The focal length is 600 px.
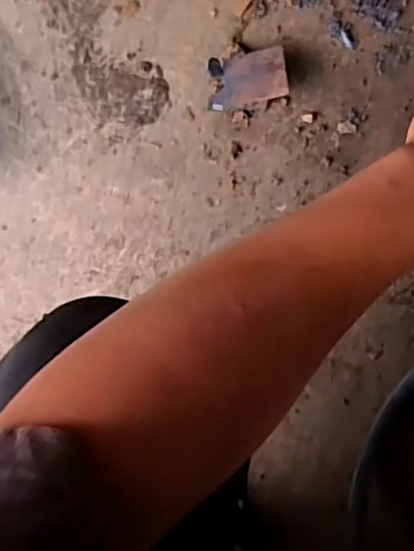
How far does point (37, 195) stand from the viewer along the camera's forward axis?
0.742 meters

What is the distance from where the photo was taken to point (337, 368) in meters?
0.665

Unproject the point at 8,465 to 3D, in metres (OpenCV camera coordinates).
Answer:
(-0.070, 0.068, 0.244)

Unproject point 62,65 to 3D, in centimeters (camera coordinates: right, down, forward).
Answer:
(-17.2, -25.7, 73.4)

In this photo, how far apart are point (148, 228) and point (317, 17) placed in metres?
0.319

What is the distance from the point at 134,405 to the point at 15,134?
580 millimetres

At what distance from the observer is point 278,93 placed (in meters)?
0.649

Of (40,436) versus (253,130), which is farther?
(253,130)

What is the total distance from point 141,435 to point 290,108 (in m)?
0.511

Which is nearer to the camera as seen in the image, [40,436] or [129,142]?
[40,436]

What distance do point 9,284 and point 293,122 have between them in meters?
0.383

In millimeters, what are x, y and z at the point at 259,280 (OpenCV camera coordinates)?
(25, 2, 277)

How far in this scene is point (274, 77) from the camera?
648 millimetres

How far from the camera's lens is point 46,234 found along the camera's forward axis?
73.9 centimetres

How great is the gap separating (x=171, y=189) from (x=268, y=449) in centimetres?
31.6

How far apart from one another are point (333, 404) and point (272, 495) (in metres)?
0.119

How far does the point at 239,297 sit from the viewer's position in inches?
10.76

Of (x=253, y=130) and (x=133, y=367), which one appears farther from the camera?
(x=253, y=130)

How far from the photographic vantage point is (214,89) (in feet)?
2.255

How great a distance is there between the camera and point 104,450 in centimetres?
24.6

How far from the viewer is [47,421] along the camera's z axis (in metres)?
0.255
